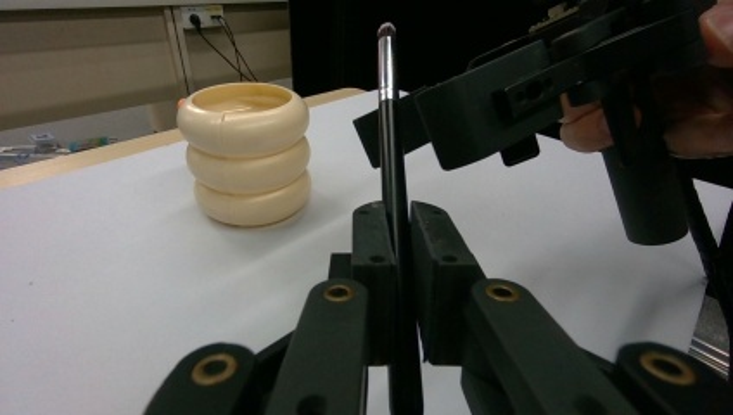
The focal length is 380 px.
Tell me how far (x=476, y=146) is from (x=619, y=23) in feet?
0.229

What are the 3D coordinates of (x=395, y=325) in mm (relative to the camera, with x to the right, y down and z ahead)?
(7, 26, 82)

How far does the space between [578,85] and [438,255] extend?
71 mm

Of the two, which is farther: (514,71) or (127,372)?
(127,372)

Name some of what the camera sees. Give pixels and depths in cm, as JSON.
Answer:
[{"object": "cream holder", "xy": [242, 153], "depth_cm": 27.1}]

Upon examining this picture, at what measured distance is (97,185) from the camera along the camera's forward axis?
14.18 inches

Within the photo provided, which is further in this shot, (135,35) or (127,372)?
(135,35)

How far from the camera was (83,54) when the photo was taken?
49.91 inches

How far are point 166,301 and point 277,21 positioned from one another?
1620 mm

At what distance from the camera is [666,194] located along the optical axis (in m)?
0.185

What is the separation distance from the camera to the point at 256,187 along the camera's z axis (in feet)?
0.950

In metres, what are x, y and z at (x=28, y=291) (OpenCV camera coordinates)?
(-0.223, 0.057, 0.247)

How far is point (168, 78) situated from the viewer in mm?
1466

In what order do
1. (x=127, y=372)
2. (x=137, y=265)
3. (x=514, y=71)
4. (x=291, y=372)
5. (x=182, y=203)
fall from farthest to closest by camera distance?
(x=182, y=203) → (x=137, y=265) → (x=127, y=372) → (x=514, y=71) → (x=291, y=372)

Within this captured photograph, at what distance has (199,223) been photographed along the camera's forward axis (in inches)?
12.50

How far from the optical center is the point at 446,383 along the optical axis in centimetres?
20.8

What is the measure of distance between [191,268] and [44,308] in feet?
0.286

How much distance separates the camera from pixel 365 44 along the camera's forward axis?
1.295 m
